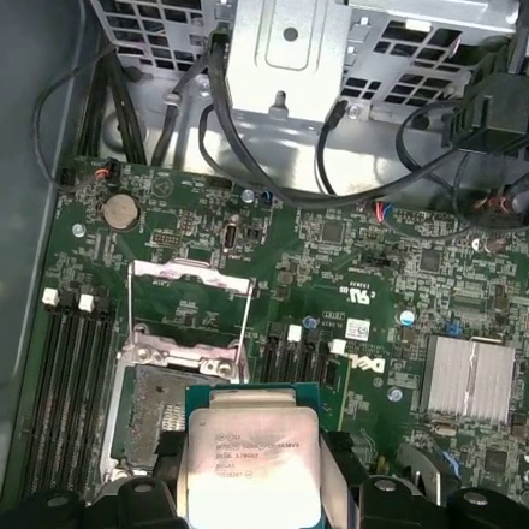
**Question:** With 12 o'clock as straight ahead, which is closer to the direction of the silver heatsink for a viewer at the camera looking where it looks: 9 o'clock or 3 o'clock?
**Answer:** 3 o'clock

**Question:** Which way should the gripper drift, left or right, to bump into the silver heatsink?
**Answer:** right

